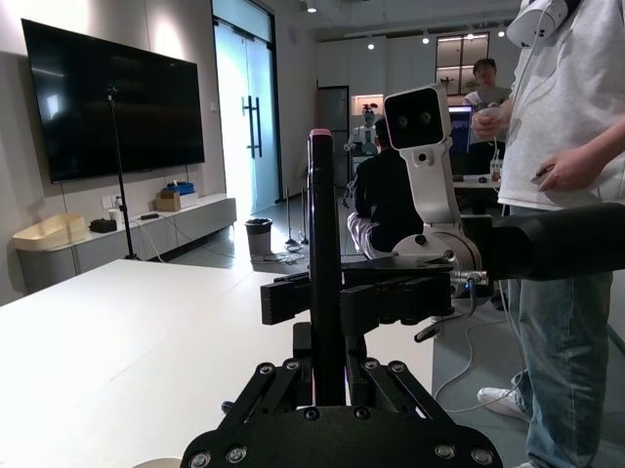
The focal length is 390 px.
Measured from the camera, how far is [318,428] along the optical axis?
114mm

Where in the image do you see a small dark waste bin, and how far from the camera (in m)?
(259,237), 3.594 m

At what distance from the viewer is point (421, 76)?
6052 millimetres

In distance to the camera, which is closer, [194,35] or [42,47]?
[42,47]

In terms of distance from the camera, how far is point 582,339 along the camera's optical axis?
0.90m

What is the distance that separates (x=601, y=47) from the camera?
0.74m

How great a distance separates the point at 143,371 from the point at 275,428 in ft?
1.98

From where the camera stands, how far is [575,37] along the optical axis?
2.555ft

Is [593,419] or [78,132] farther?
[78,132]

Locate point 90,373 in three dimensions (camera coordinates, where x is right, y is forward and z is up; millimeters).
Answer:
(-369, 632, -225)

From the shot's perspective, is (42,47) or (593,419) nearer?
(593,419)

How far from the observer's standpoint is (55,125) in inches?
100.49

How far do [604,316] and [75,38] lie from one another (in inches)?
128.91

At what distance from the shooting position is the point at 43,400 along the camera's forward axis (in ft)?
1.88

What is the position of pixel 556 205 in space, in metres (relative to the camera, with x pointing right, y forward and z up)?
(0.528, 0.826, 0.072)

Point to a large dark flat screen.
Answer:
[156, 107]

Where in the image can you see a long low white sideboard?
(147, 229)

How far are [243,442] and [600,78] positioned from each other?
94.8 cm

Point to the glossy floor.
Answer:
(220, 255)

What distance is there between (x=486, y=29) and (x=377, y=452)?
23.345 ft

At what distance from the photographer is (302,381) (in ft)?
0.50
